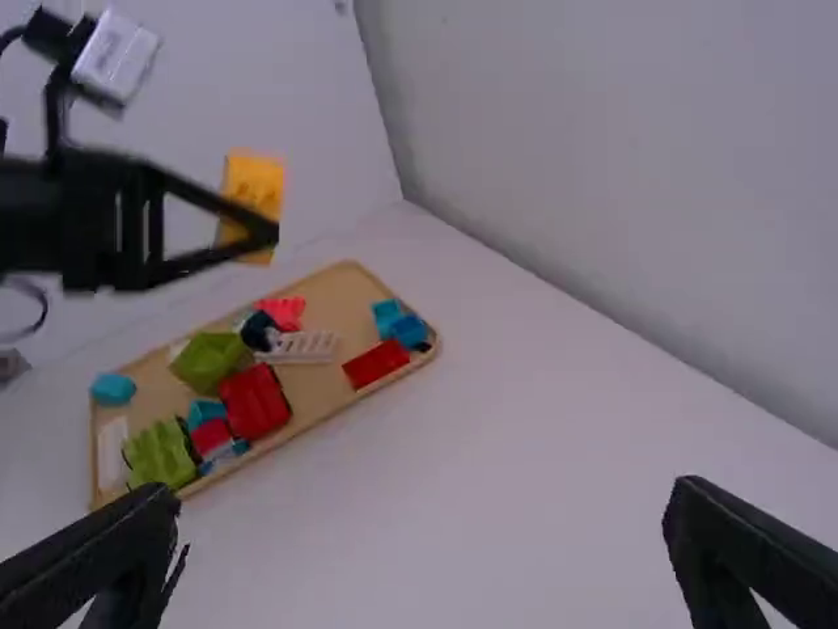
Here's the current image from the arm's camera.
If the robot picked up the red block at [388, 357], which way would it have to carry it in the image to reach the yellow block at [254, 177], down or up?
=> up
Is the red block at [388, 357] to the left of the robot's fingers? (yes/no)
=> yes
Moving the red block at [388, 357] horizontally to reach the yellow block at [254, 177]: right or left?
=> left
